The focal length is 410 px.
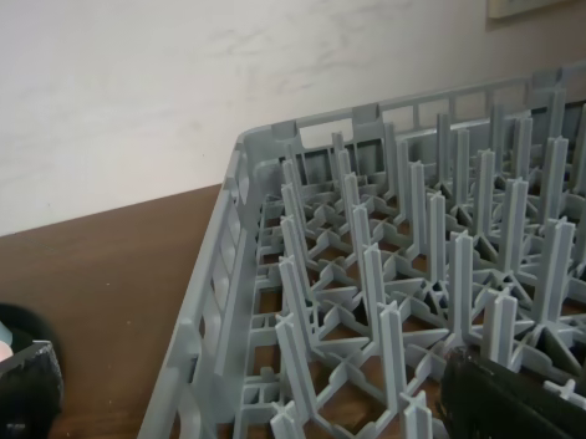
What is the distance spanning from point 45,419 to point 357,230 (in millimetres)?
244

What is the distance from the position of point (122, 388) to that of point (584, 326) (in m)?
0.332

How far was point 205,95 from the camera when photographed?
1.833 feet

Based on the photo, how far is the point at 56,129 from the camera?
0.555m

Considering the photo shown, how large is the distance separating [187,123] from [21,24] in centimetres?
24.7

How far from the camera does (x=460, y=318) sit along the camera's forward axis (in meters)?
0.278

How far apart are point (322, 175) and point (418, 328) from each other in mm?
238

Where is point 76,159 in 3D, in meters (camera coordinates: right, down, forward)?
(-0.328, -0.091, 0.579)

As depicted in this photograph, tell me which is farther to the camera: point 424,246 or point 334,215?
point 334,215

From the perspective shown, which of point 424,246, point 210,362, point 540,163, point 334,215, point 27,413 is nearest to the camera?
point 27,413

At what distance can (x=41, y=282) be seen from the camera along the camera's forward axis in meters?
0.473

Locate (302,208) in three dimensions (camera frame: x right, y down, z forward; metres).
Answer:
(0.010, -0.012, 0.451)

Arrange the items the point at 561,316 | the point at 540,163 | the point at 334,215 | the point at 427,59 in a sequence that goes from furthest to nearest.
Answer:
1. the point at 427,59
2. the point at 540,163
3. the point at 334,215
4. the point at 561,316

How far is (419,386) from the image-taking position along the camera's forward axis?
0.260m

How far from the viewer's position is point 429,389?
0.257 m

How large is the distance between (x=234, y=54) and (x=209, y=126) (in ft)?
0.346

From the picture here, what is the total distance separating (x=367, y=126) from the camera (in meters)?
0.488

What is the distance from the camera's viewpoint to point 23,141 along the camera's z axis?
0.555 m

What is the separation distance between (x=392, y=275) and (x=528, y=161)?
0.203 m

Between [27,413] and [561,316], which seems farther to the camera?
[561,316]

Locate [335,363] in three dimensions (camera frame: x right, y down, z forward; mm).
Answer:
(28, 97, 277)

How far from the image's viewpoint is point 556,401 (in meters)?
0.071
